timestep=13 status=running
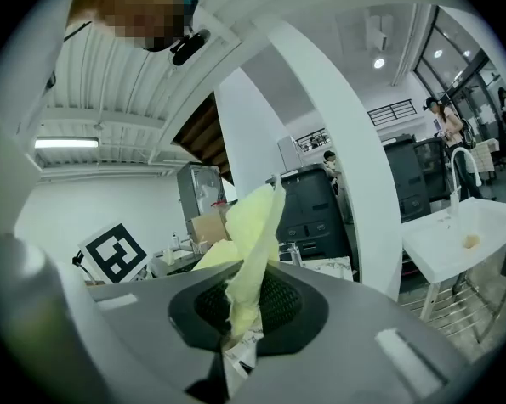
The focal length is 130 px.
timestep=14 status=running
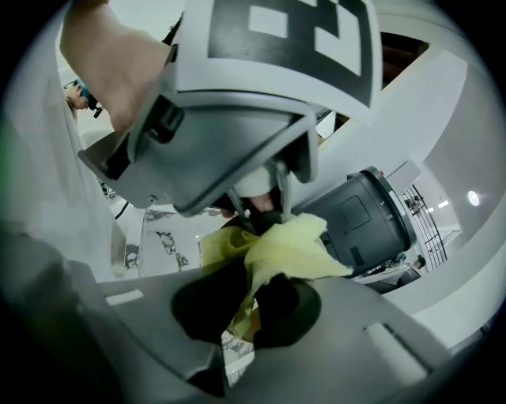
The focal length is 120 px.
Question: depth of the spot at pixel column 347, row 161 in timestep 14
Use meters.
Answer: 0.679 metres.

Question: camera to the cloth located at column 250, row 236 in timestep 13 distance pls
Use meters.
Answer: 0.111 metres.

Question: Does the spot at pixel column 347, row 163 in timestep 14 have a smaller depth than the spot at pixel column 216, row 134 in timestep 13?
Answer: Yes.

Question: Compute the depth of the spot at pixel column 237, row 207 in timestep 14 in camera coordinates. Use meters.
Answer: 0.089 metres.

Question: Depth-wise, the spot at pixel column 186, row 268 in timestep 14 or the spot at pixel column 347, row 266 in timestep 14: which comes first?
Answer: The spot at pixel column 186, row 268 in timestep 14.

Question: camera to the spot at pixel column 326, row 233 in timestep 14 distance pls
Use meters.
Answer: 0.627 metres.

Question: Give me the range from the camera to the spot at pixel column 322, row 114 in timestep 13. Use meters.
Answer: 0.515 metres.

